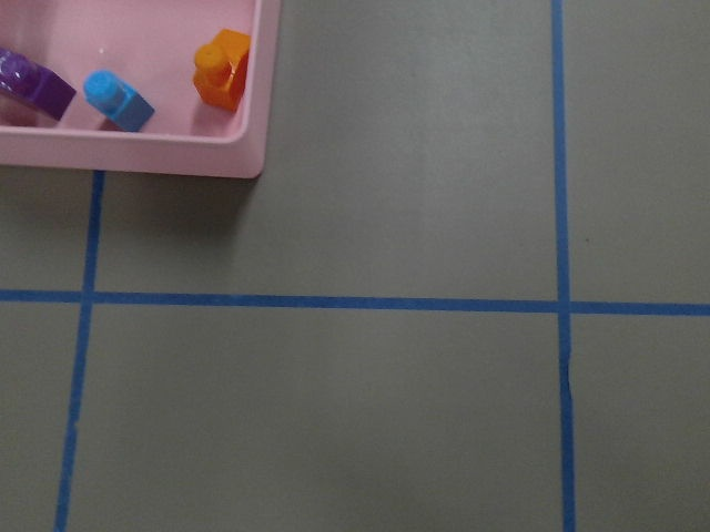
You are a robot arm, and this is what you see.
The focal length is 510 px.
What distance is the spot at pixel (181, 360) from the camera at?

Depth: 41.1 centimeters.

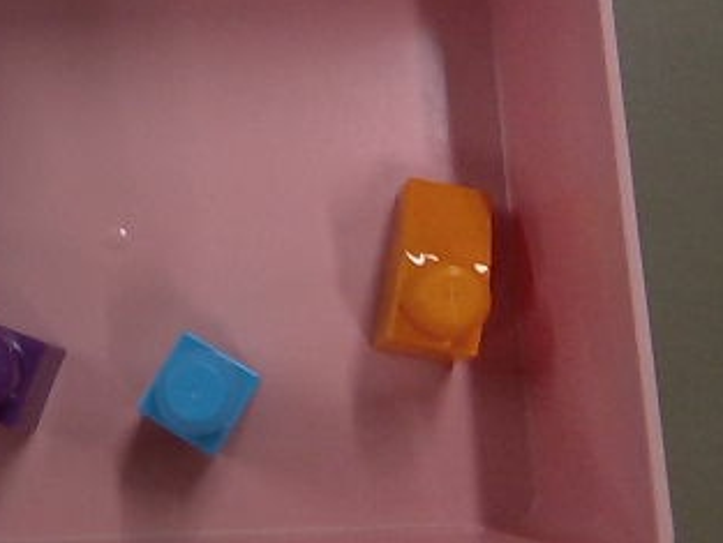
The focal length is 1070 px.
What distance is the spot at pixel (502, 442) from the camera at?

Depth: 40.2 centimeters.

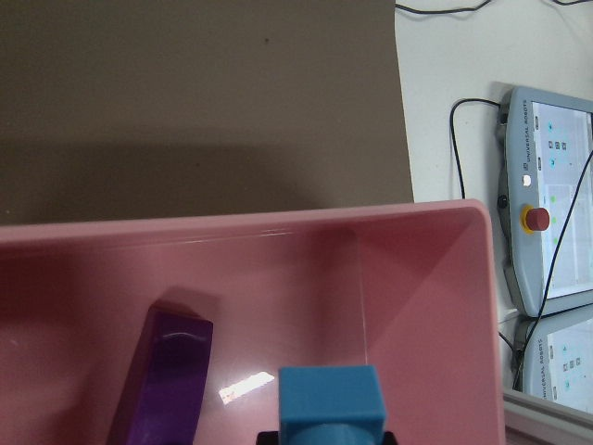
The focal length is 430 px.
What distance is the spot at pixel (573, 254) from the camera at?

Depth: 61.2 centimeters.

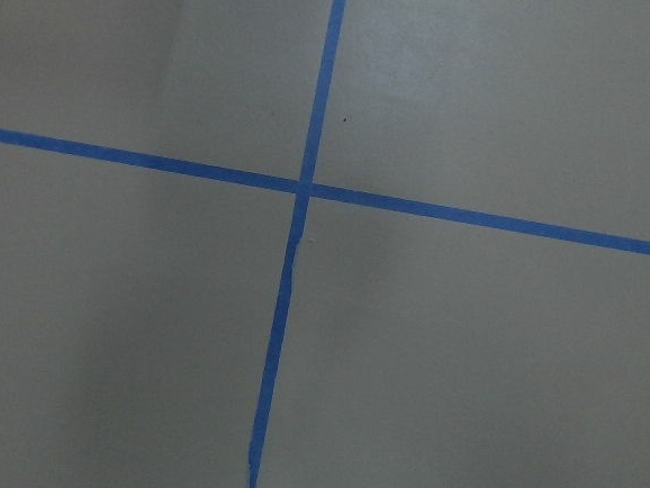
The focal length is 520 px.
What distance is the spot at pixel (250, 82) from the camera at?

Depth: 39.1 centimeters.

